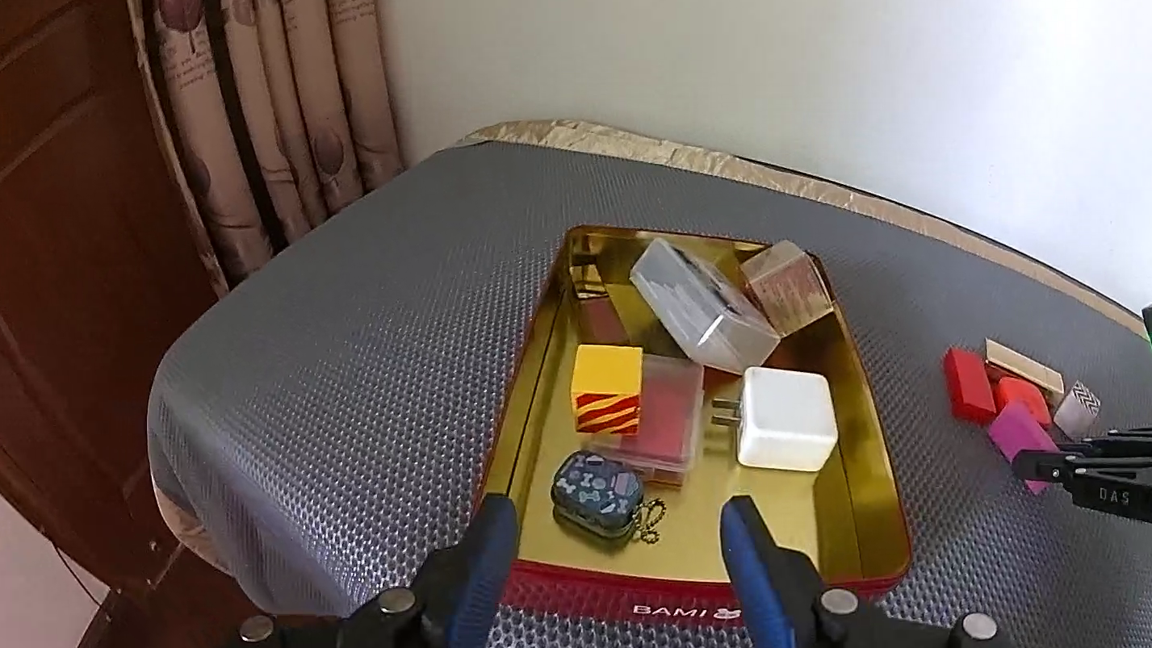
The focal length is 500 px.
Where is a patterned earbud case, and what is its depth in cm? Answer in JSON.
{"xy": [598, 495], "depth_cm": 22.7}
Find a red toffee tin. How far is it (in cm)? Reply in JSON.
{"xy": [877, 453], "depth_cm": 22.3}
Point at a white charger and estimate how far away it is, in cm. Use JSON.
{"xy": [788, 418], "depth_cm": 25.4}
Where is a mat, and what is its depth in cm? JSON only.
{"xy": [344, 364], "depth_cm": 31.5}
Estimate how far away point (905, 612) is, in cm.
20.2
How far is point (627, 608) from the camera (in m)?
0.191
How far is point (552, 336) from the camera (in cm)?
30.1
